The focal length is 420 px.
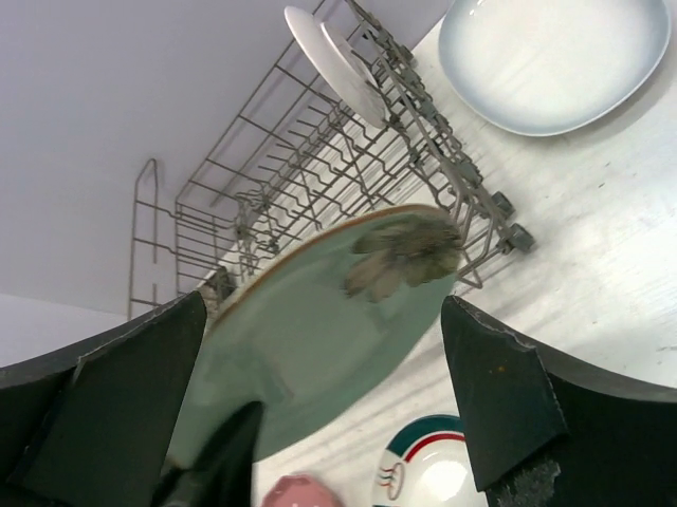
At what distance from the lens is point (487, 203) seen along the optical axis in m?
0.398

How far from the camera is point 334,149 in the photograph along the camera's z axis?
0.700 m

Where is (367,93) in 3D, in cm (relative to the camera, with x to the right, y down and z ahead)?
(3.6, -21.0, 52.1)

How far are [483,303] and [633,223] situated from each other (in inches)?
6.30

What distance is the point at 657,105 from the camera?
0.383 m

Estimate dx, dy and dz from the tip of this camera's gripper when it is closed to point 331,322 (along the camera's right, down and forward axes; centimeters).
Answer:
(0.2, 2.0, 8.9)

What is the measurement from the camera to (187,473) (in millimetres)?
210

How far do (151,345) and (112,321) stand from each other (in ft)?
3.396

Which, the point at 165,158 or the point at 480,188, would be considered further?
the point at 165,158

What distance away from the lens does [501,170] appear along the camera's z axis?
0.487 m

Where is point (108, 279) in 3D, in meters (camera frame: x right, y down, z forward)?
(-0.525, 0.045, 0.936)

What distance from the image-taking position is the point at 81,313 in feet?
3.165

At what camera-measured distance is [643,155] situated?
0.381 m

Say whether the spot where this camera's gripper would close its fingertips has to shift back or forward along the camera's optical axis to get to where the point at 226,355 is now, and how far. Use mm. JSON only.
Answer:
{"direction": "forward", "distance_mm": 40}

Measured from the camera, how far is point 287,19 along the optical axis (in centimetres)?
48.7

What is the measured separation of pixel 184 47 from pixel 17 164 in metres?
0.350

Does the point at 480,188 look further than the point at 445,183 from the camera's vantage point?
No

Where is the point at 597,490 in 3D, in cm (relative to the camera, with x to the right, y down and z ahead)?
(4.2, 3.8, 6.7)

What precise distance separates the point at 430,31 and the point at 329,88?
18.3 centimetres

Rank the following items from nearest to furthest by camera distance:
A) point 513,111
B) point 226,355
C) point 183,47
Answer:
point 226,355 → point 513,111 → point 183,47

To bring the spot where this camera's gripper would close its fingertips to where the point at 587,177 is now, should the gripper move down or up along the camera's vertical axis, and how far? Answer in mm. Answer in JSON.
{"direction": "up", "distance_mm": 99}

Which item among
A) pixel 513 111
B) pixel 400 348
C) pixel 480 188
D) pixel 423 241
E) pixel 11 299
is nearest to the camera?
pixel 423 241

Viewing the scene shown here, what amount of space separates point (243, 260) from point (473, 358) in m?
0.797

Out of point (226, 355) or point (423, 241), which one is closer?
point (226, 355)

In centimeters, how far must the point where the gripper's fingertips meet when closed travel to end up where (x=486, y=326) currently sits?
6.0

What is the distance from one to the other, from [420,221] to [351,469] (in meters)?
0.429

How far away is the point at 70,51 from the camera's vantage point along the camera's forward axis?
0.572 meters
